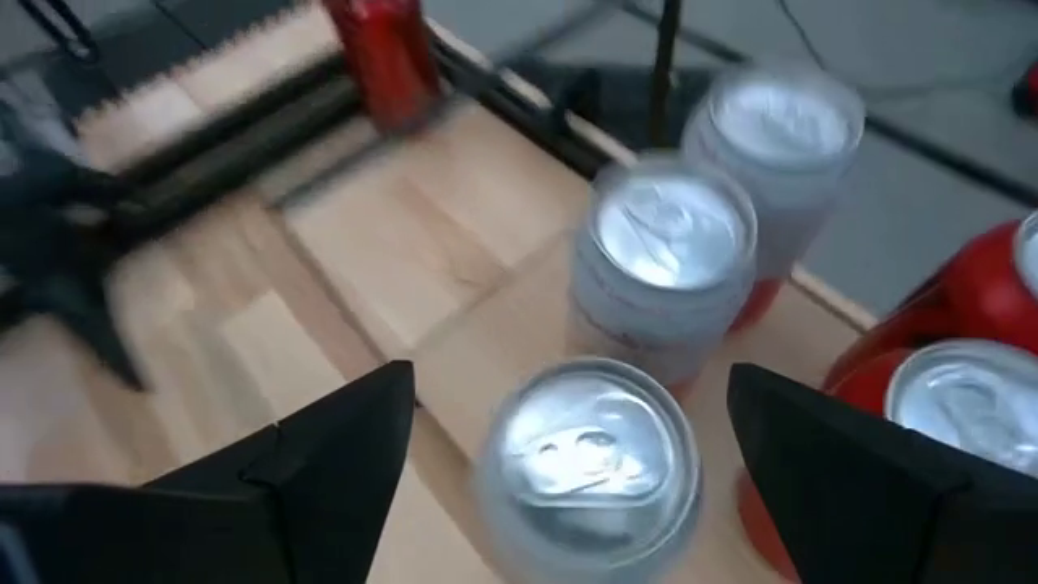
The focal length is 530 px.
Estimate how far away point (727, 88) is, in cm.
20.1
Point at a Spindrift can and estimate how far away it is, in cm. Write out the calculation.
Pixel: (776, 127)
Edges: (682, 136), (819, 227)
Span in the image = √((819 − 682)² + (227 − 136)²) = 164 px
Real span ≈ 6.3 cm
Distance from the camera = focal length × real span ÷ span in the image = 530 × 6.3 ÷ 164 = 20.4 cm
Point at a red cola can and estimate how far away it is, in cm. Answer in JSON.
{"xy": [380, 25], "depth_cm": 35.2}
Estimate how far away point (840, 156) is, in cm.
18.5
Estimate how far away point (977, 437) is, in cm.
13.2
